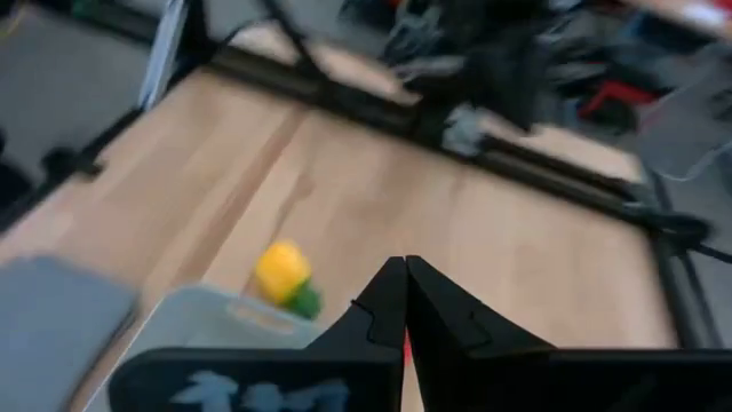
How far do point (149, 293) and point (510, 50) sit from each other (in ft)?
1.227

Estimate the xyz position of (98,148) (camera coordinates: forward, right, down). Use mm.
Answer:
(405, -298, -65)

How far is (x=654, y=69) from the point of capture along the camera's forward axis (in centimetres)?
237.0

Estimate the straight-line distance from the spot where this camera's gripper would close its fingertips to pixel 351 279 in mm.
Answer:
285

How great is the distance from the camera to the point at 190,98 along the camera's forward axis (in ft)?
1.594

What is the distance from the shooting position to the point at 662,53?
213.9cm

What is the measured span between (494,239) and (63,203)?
1.557 feet

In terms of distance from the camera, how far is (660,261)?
502 millimetres

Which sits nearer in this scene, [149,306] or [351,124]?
[149,306]

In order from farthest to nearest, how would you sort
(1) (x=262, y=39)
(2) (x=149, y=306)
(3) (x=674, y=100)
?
(3) (x=674, y=100) > (1) (x=262, y=39) > (2) (x=149, y=306)

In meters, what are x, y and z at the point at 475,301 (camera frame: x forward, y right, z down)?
(0.075, 0.022, 0.019)

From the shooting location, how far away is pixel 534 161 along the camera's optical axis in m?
0.555

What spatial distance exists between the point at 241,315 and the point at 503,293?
28.7 cm

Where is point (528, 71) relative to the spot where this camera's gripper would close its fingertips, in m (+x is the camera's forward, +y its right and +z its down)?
(0.179, 0.116, -0.125)

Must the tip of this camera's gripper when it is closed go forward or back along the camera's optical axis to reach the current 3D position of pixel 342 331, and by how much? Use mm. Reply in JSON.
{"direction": "back", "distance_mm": 47}

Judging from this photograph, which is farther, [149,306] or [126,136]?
[126,136]

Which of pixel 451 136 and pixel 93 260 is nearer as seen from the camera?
pixel 93 260

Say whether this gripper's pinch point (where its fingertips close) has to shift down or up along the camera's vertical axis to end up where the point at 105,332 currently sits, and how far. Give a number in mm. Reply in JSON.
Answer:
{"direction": "down", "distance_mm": 81}

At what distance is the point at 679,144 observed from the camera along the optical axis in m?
2.484

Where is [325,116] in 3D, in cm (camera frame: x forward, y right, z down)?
(52.9, -6.1, -13.1)

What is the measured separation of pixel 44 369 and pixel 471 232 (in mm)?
426

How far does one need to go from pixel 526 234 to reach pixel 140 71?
551 mm

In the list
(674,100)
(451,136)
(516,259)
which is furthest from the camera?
(674,100)

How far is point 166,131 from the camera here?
44.5cm

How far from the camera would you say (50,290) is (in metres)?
0.301

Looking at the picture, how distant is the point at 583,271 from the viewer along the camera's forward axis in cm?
46.7

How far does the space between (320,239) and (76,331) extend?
223mm
